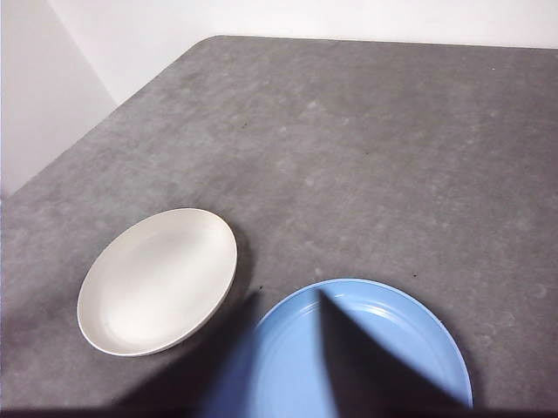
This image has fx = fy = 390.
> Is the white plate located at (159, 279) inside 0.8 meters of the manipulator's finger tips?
Yes
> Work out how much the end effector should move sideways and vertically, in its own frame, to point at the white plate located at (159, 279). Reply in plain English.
The sideways and vertical offset from the gripper's axis to the white plate located at (159, 279) is 0.158 meters to the left and 0.189 meters down.
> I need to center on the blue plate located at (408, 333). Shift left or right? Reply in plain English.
Looks like right.
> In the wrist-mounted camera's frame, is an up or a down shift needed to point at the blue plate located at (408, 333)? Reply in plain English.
Go down to aim at the blue plate located at (408, 333).
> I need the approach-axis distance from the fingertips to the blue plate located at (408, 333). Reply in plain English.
0.191 meters more.
